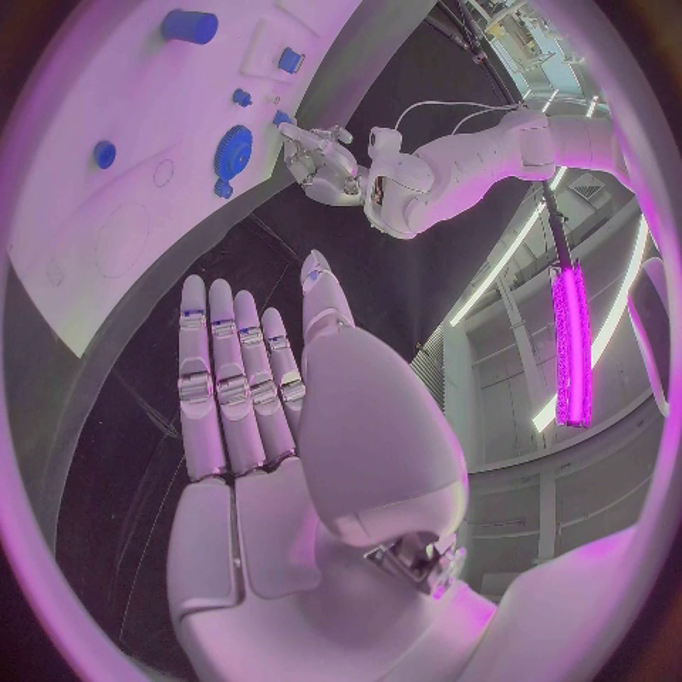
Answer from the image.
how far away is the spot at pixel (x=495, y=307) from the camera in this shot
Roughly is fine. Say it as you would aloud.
Two hundred fifty-five centimetres.
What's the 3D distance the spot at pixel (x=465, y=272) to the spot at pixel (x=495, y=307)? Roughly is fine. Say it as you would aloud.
Two hundred forty-two centimetres.
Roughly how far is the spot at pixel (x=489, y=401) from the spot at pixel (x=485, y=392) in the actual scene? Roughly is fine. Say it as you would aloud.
Fifteen centimetres.
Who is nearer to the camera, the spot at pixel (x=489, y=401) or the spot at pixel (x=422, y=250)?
The spot at pixel (x=422, y=250).
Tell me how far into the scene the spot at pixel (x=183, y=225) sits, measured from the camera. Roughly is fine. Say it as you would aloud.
Eighteen centimetres.
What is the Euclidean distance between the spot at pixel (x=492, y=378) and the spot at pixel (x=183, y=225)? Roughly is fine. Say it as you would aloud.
Three hundred thirty-three centimetres.
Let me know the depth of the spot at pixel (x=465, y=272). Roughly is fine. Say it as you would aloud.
One hundred three centimetres.
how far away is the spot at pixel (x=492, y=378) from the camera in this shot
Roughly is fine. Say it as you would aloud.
Two hundred twenty-six centimetres.
